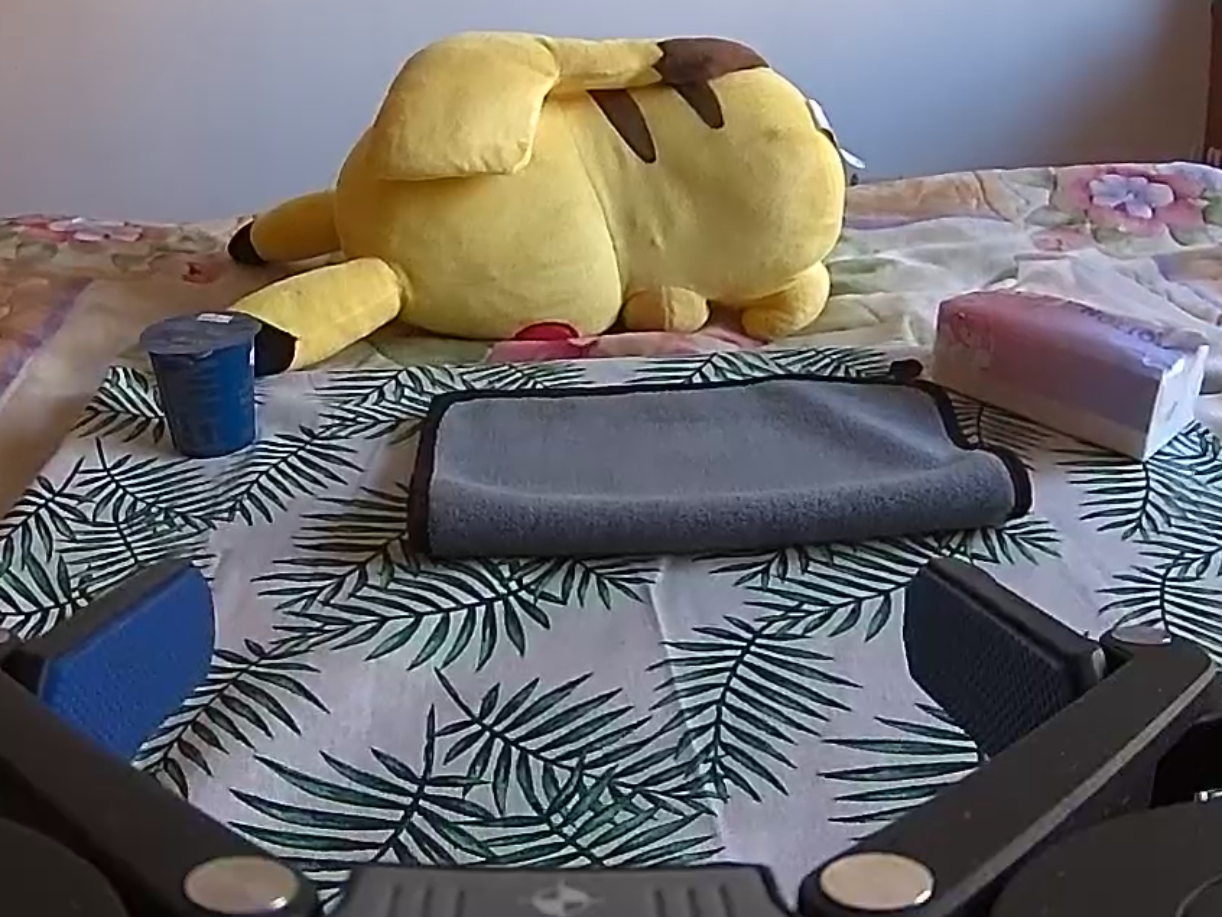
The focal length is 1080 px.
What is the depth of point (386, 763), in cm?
32.8
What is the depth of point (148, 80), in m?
1.62
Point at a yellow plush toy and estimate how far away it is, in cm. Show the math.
Location: (575, 184)
Edge pixels: (527, 34), (544, 323)
Apparent size = sqrt((544 - 527)^2 + (323 - 34)^2) = 289 px
Physical size: about 20.1 cm
Distance = focal length * physical size / apparent size = 1080 * 20.1 / 289 = 75.1 cm
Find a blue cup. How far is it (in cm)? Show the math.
Location: (198, 358)
Edge pixels: (201, 314), (201, 457)
Apparent size = 457 - 314 = 143 px
Physical size: about 7.5 cm
Distance = focal length * physical size / apparent size = 1080 * 7.5 / 143 = 56.6 cm
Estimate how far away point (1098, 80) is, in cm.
168.6
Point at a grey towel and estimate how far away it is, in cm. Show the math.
Location: (769, 464)
Edge pixels: (412, 482), (999, 452)
Apparent size = sqrt((999 - 412)^2 + (482 - 452)^2) = 588 px
Physical size: about 26.6 cm
Distance = focal length * physical size / apparent size = 1080 * 26.6 / 588 = 48.9 cm
